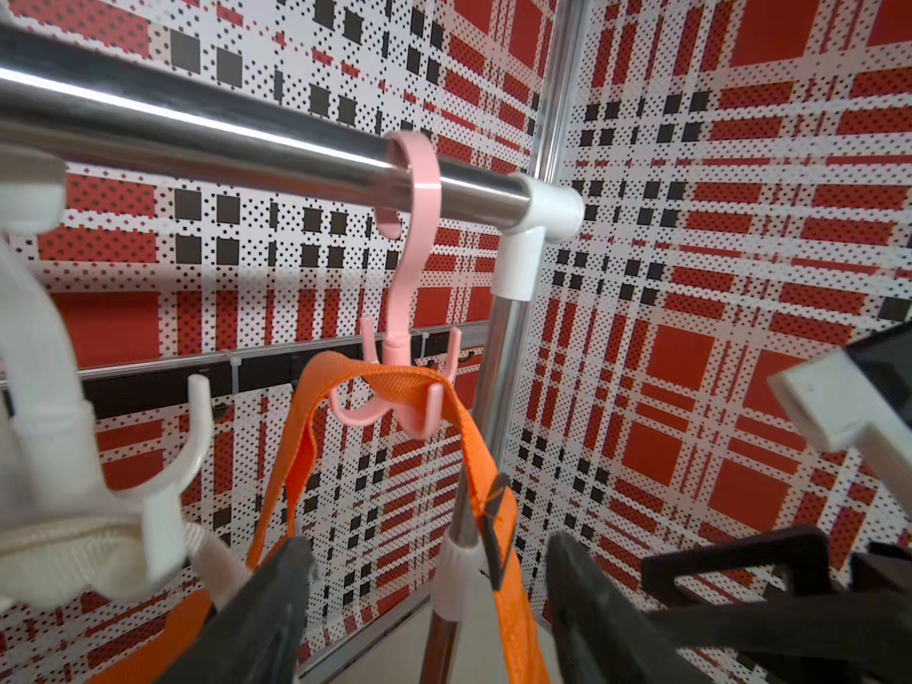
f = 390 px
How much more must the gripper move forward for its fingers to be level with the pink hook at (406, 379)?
~0.067m.
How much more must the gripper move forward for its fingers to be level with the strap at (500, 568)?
~0.031m.
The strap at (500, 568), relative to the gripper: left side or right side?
Right.
